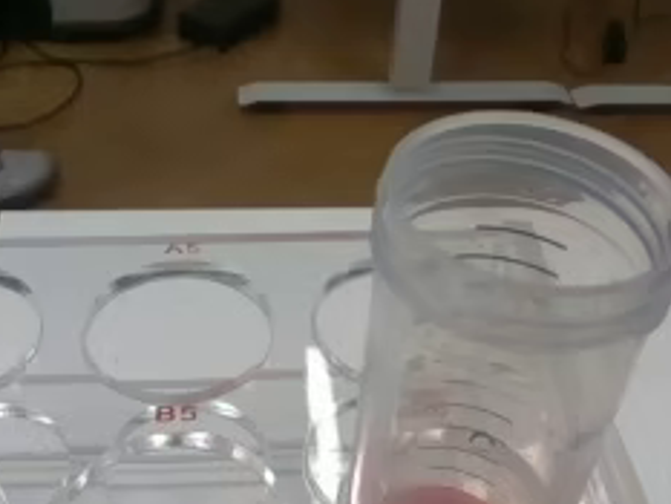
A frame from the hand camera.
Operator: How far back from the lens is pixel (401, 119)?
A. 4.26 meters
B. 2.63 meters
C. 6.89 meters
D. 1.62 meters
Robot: D
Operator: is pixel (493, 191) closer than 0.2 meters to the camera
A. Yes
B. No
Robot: A
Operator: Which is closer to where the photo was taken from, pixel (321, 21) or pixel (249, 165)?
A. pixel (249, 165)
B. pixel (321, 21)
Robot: A
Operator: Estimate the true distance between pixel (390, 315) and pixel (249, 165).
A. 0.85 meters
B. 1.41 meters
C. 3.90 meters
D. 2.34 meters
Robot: B
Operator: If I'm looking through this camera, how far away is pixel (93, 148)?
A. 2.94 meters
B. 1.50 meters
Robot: B
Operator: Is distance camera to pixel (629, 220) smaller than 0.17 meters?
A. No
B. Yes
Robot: B
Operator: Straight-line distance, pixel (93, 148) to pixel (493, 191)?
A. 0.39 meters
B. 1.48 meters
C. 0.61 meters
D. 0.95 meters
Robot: B
